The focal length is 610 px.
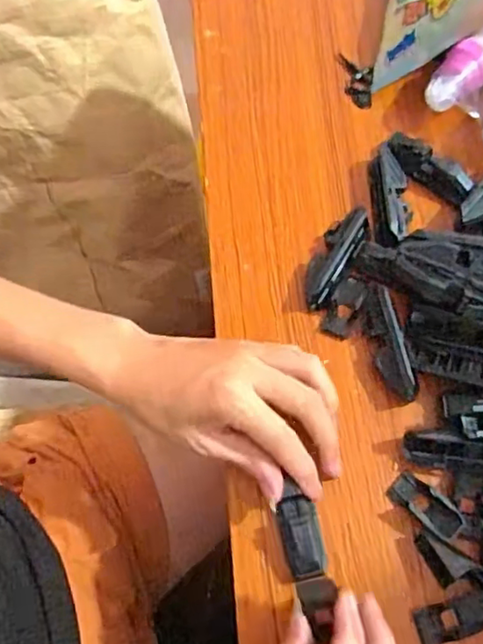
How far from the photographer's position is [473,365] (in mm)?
337

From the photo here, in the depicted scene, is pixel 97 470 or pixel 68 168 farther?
pixel 68 168

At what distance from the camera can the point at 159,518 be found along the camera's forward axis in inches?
20.16

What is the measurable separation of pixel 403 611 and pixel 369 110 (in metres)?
0.329

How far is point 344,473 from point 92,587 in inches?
8.39

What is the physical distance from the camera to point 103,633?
0.429 metres

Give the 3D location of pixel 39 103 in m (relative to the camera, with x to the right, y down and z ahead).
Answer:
(-0.208, -0.226, 0.655)

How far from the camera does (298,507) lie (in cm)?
33.6

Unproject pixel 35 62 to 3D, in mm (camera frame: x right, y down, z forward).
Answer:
(-201, -256, 623)

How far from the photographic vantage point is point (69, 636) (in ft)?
1.378

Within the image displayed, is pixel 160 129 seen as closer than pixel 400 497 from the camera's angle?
No

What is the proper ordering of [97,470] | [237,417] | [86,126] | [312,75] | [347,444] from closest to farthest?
1. [237,417]
2. [347,444]
3. [312,75]
4. [97,470]
5. [86,126]

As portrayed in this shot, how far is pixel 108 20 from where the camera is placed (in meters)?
0.629

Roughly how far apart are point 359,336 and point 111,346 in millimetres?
146

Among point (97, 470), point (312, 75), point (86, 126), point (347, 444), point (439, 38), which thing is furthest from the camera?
point (86, 126)

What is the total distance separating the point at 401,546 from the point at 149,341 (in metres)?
0.179

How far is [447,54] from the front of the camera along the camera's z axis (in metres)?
0.402

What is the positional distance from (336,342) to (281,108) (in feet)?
0.631

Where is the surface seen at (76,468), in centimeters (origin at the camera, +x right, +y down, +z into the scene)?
(-13.4, 12.1, 51.8)

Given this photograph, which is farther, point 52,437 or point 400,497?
point 52,437

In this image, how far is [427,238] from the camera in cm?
36.8

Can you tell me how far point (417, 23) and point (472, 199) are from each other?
132mm

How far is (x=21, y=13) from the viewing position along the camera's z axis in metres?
0.605
